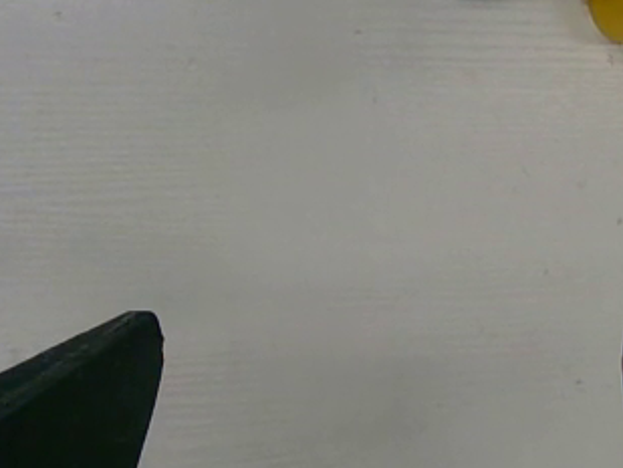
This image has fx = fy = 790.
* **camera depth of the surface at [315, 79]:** 0.292 m.
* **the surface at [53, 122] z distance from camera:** 0.281 m.
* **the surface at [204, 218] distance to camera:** 0.295 m.
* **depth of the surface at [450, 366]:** 0.321 m.
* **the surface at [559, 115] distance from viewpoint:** 0.309 m.
